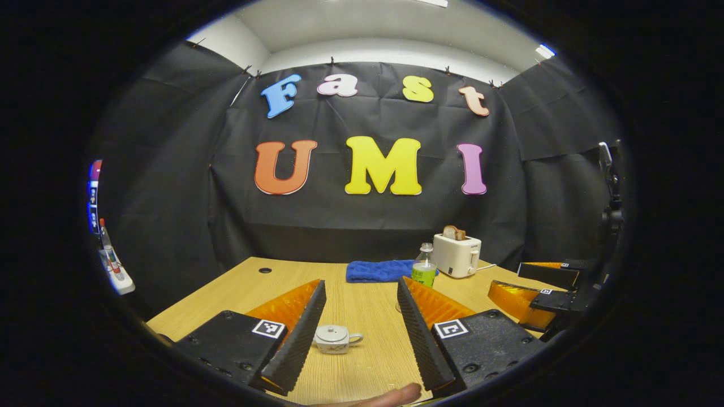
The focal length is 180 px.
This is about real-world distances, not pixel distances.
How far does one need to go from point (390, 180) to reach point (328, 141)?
33.8 centimetres

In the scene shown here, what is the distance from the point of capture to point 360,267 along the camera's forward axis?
0.59 metres

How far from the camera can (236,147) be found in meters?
0.69

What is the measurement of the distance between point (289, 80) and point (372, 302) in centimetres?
128.4

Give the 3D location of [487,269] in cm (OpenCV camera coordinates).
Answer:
(50.0, 28.3, 54.8)

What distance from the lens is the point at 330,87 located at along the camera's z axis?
0.76 meters

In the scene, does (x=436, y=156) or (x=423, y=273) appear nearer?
(x=423, y=273)

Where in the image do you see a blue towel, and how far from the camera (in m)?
(378,271), 0.579 m

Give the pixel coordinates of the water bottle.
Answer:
(425, 270)

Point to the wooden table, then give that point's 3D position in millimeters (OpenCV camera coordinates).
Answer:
(362, 294), at (4, 285, 465)

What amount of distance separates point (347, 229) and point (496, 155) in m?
0.89

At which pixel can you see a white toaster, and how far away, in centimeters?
(456,255), 51.5 centimeters

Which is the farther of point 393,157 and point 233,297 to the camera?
point 393,157

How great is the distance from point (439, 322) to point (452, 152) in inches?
34.60

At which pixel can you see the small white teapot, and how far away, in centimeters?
(334, 339), 19.4 centimeters

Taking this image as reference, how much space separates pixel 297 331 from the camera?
72 millimetres

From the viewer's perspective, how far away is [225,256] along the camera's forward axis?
0.66m

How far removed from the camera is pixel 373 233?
0.70 metres

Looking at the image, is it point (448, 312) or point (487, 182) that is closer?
point (448, 312)

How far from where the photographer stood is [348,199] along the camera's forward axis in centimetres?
71.3

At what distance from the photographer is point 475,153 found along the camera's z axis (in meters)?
0.75

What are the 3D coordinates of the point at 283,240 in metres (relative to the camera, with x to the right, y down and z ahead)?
(-0.317, 0.156, 0.682)
